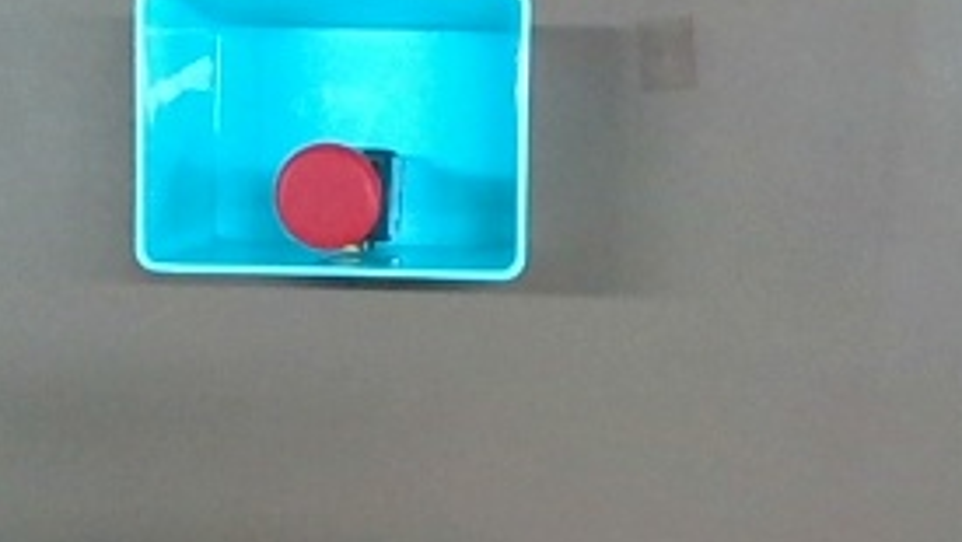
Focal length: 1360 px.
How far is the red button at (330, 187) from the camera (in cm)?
49.2
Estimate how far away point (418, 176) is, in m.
0.566
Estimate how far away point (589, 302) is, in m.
0.567
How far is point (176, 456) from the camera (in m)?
0.573
